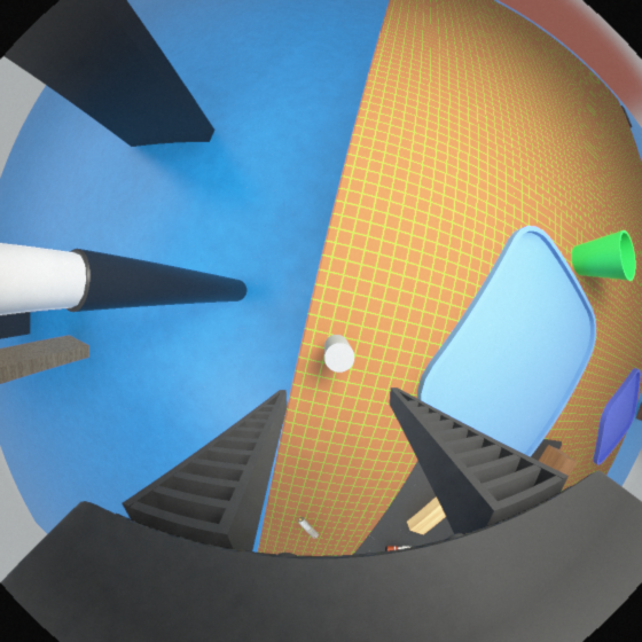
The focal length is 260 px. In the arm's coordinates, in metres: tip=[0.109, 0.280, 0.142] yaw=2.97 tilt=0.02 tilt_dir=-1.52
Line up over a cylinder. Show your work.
Cylinder: pixel (338, 353)
Spot straight below the gripper: (333, 368)
Offset right in the image ≈ 0.004 m
Offset up in the image ≈ 0.013 m
Image right, in the arm's axes = (cos(yaw), sin(yaw)) = (cos(2.97), sin(2.97)) = (-0.985, 0.171)
Image up, in the arm's axes = (-sin(yaw), cos(yaw)) = (-0.171, -0.985)
Move = offset right × image right + offset up × image up = 0.004 × (-0.985, 0.171) + 0.013 × (-0.171, -0.985) = (-0.006, -0.012) m
Goal = tip + move = (0.109, 0.280) + (-0.006, -0.012) = (0.103, 0.268) m
Length of the move = √((-0.006)² + (-0.012)²) = 0.013 m
Lined up already (within 0.02 m)? 0.013 < 0.02, so yes
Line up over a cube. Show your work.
Cube: pixel (557, 460)
Spot straight below the gripper: (333, 368)
Offset right in the image ≈ 0.364 m
Offset up in the image ≈ -0.187 m
Image right, in the arm's axes = (cos(yaw), sin(yaw)) = (cos(2.97), sin(2.97)) = (-0.985, 0.171)
Image up, in the arm's axes = (-sin(yaw), cos(yaw)) = (-0.171, -0.985)
Move = offset right × image right + offset up × image up = 0.364 × (-0.985, 0.171) + (-0.187) × (-0.171, -0.985) = (-0.327, 0.246) m
Goal = tip + move = (0.109, 0.280) + (-0.327, 0.246) = (-0.218, 0.526) m
Length of the move = √((-0.327)² + 0.246²) = 0.409 m
Lined up already (within 0.02 m)? 0.409 ≥ 0.02, so no
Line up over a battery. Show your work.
Battery: pixel (308, 527)
Spot straight below the gripper: (333, 368)
Offset right in the image ≈ -0.030 m
Offset up in the image ≈ -0.251 m
Image right, in the arm's axes = (cos(yaw), sin(yaw)) = (cos(2.97), sin(2.97)) = (-0.985, 0.171)
Image up, in the arm's axes = (-sin(yaw), cos(yaw)) = (-0.171, -0.985)
Move = offset right × image right + offset up × image up = -0.030 × (-0.985, 0.171) + (-0.251) × (-0.171, -0.985) = (0.072, 0.242) m
Goal = tip + move = (0.109, 0.280) + (0.072, 0.242) = (0.181, 0.522) m
Length of the move = √(0.072² + 0.242²) = 0.252 m
Lined up already (within 0.02 m)? 0.252 ≥ 0.02, so no
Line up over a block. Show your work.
Block: pixel (427, 517)
Spot straight below the gripper: (333, 368)
Offset right in the image ≈ 0.135 m
Offset up in the image ≈ -0.239 m
Image right, in the arm's axes = (cos(yaw), sin(yaw)) = (cos(2.97), sin(2.97)) = (-0.985, 0.171)
Image up, in the arm's axes = (-sin(yaw), cos(yaw)) = (-0.171, -0.985)
Move = offset right × image right + offset up × image up = 0.135 × (-0.985, 0.171) + (-0.239) × (-0.171, -0.985) = (-0.092, 0.259) m
Goal = tip + move = (0.109, 0.280) + (-0.092, 0.259) = (0.017, 0.539) m
Length of the move = √((-0.092)² + 0.259²) = 0.275 m
Lined up already (within 0.02 m)? 0.275 ≥ 0.02, so no
